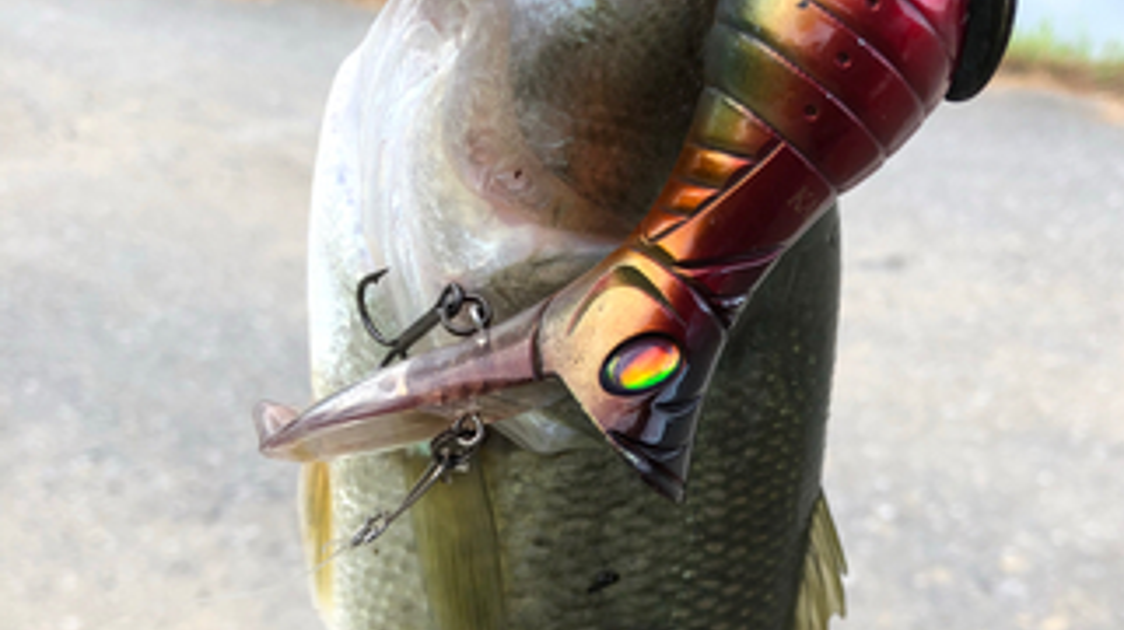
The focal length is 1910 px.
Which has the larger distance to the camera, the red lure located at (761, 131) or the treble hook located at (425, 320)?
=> treble hook
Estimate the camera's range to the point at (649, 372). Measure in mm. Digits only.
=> 214
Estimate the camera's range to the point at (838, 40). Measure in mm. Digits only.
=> 204
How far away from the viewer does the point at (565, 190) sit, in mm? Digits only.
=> 266
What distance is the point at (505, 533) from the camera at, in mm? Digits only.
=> 287
